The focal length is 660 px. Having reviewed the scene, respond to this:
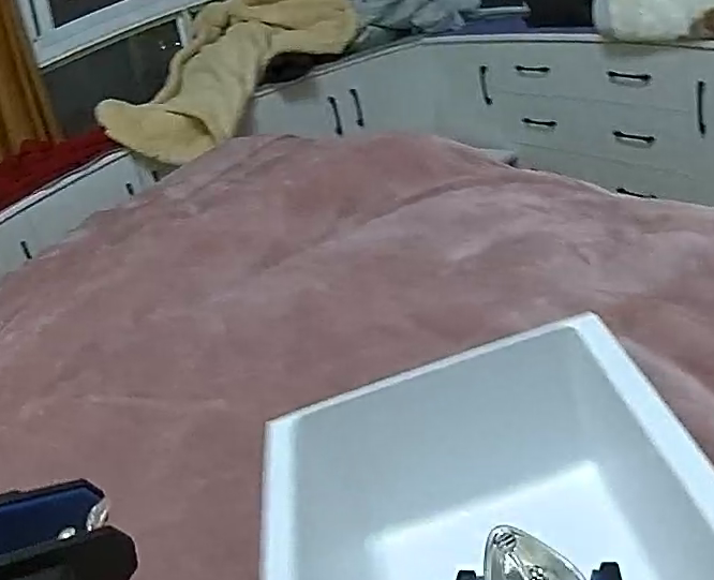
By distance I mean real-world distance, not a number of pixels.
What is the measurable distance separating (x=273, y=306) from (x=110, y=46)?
2065 millimetres

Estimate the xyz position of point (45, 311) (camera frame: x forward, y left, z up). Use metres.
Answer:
(0.948, 0.491, -0.010)

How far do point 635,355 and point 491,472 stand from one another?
0.13 metres

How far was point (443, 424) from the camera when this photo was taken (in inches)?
13.79

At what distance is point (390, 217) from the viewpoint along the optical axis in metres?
0.76

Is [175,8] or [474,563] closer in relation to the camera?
[474,563]

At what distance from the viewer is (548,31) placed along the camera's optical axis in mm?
1776

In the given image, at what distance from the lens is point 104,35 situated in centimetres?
220.5

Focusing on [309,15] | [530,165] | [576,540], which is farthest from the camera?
[309,15]

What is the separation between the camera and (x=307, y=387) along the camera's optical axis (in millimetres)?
524

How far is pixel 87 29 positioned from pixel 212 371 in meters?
2.10

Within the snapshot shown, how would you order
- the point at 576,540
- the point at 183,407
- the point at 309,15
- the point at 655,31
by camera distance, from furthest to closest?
the point at 309,15 → the point at 655,31 → the point at 183,407 → the point at 576,540

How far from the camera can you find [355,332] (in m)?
0.57

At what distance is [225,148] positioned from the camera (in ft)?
4.55

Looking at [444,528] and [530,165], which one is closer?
[444,528]

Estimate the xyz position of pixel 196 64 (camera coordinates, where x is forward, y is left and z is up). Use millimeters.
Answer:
(2151, 585, 780)

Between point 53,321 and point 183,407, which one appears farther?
point 53,321

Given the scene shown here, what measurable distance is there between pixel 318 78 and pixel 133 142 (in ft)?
2.04

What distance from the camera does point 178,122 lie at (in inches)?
72.73

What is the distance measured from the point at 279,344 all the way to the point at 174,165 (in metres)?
1.45

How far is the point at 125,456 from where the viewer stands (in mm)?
518

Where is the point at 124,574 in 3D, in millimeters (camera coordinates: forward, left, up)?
(154, 65, -69)

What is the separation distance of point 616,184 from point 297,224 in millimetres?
1219
